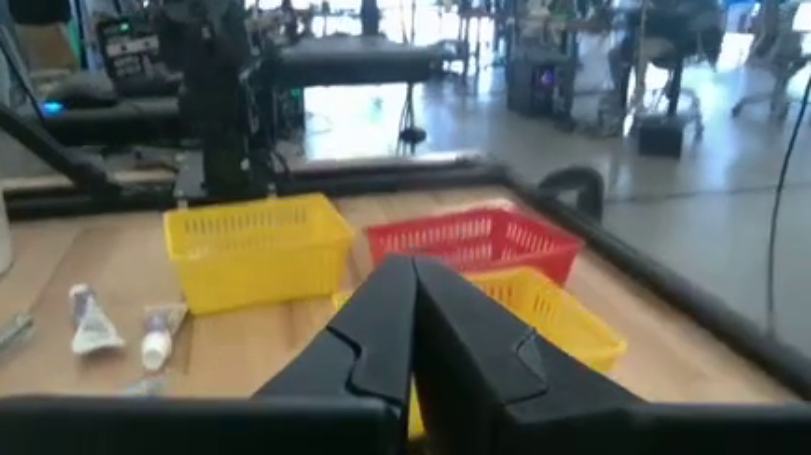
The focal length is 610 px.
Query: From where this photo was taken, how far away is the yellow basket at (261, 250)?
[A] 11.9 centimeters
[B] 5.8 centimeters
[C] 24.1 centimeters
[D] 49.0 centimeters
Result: [D] 49.0 centimeters
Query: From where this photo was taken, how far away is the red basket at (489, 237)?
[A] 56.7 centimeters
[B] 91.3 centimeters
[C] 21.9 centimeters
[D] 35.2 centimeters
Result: [A] 56.7 centimeters
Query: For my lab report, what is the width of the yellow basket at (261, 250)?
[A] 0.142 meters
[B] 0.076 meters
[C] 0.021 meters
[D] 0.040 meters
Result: [A] 0.142 meters
